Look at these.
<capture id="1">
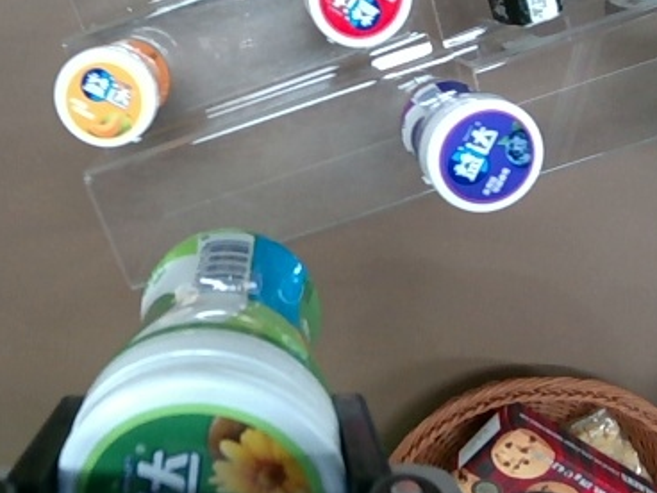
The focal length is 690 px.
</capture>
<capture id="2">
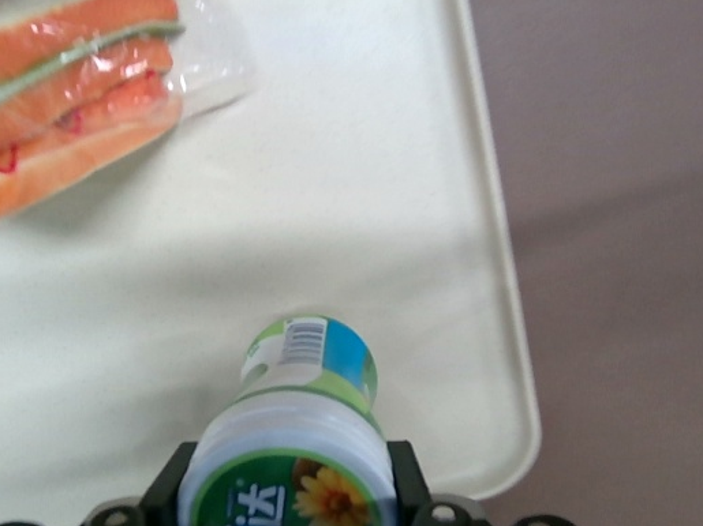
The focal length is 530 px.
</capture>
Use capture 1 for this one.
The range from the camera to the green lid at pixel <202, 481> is 4.9in.
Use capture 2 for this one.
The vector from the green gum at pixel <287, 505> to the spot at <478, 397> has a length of 6.2in.
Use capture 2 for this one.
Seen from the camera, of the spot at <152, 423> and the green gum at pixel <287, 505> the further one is the spot at <152, 423>.
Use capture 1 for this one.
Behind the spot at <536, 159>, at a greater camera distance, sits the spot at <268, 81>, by 7.8in.
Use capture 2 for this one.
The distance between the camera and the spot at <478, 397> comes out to 10.1in.
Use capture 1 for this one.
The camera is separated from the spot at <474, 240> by 23.4in.
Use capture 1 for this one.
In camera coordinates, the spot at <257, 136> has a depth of 15.8in.
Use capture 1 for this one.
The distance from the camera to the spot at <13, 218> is 21.8in.
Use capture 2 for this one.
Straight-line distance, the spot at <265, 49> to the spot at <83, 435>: 7.9in.
